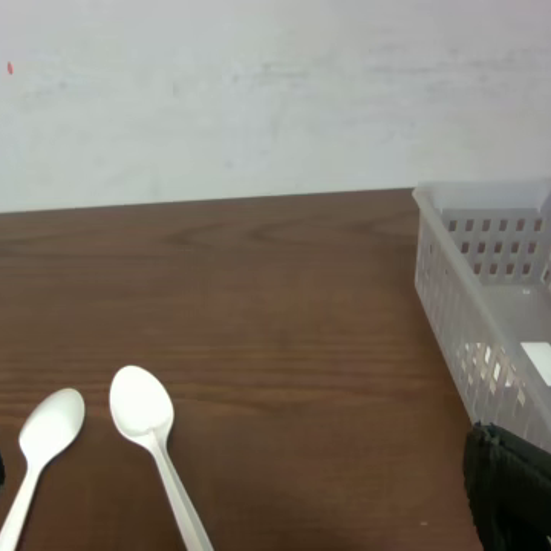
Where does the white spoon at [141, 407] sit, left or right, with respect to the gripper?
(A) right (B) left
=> (B)
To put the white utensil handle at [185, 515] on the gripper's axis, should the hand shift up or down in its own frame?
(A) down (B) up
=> (A)
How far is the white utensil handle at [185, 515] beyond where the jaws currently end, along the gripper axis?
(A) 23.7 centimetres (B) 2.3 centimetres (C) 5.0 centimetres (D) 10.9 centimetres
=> (D)
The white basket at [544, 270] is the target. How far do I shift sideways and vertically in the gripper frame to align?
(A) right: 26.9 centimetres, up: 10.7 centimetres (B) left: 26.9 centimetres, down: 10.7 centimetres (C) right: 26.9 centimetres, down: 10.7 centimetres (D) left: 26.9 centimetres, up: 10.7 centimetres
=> (C)
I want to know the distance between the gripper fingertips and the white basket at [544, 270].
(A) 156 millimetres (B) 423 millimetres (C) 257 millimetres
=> (B)
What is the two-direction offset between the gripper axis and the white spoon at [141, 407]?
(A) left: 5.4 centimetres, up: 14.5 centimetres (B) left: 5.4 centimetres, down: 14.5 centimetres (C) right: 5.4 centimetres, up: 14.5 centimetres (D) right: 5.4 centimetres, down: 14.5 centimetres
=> (B)
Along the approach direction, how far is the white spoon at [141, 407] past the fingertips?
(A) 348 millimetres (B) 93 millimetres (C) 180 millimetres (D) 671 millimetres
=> (C)
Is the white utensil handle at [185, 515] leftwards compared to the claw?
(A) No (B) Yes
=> (B)
